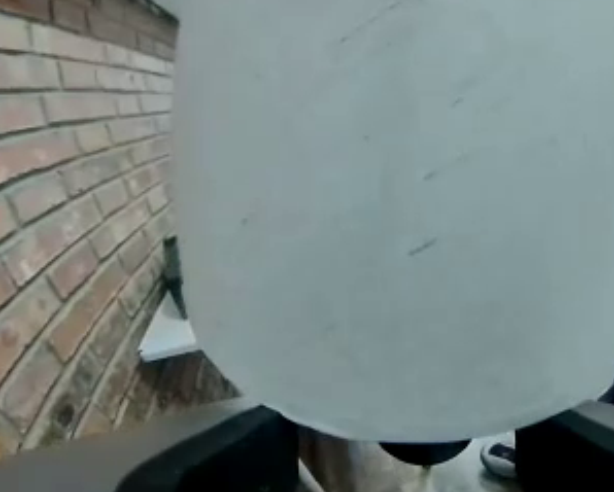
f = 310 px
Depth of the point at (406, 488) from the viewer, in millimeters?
Close to 812 mm.
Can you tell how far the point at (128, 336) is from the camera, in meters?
It's 0.572 m away.
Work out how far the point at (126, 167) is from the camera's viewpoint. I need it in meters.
Its depth is about 0.689 m.
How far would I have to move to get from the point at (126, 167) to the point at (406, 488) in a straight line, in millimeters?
Looks like 1158 mm.
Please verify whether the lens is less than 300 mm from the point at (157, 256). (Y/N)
N
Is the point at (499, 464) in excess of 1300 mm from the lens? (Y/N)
N
